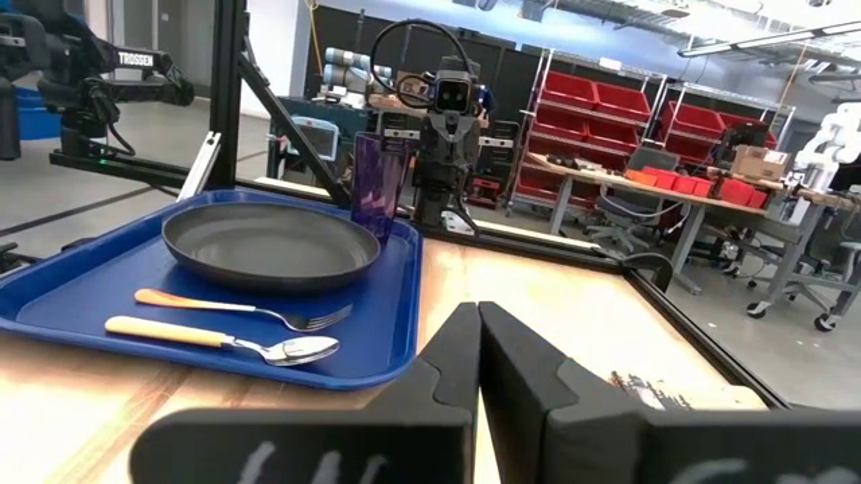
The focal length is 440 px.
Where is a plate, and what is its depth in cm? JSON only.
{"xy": [269, 241], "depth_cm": 57.0}
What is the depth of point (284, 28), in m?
4.271
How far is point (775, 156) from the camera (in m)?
3.286
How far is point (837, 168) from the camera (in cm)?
278.9
